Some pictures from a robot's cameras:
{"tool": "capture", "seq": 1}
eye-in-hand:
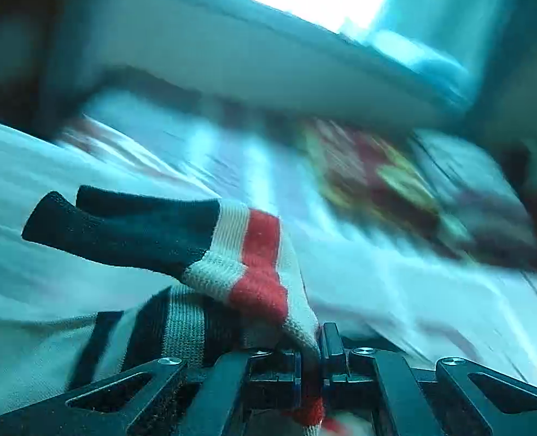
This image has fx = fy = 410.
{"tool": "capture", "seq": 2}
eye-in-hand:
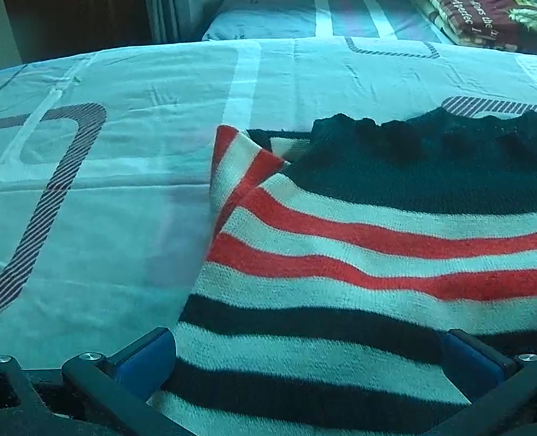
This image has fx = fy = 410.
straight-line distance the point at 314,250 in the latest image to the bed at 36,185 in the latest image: 0.8 feet.
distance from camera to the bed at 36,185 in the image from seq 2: 1.0 feet.
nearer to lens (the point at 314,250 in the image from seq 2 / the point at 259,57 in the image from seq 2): The point at 314,250 in the image from seq 2.
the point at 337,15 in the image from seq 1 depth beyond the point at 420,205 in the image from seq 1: 1.7 feet.
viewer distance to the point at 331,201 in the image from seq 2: 0.8 feet.
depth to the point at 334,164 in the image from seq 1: 4.5 feet.
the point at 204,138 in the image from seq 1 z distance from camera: 4.7 feet.
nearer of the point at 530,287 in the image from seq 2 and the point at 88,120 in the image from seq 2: The point at 530,287 in the image from seq 2.
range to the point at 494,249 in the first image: 4.7 feet.
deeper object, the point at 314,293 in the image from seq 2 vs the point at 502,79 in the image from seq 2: The point at 502,79 in the image from seq 2.
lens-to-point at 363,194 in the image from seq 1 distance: 4.4 feet.
